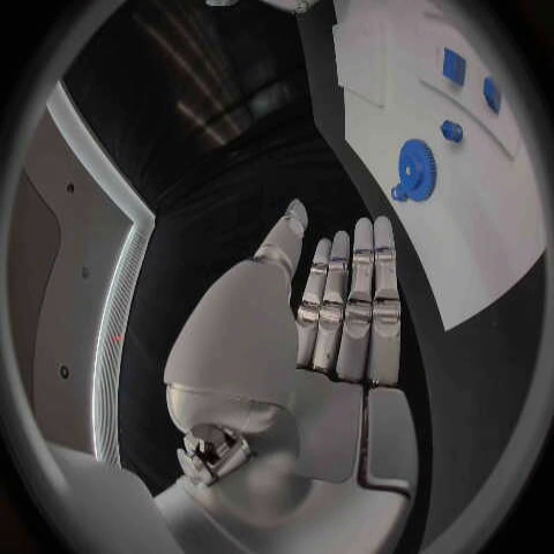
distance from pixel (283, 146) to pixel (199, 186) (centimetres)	91.6
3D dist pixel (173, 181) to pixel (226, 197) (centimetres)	73.2
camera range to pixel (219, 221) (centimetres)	109.2
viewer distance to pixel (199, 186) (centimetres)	140.1
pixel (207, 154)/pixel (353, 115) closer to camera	pixel (353, 115)
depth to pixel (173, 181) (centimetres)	127.6
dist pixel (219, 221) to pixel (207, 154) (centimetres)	59.0
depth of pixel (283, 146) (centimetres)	119.3
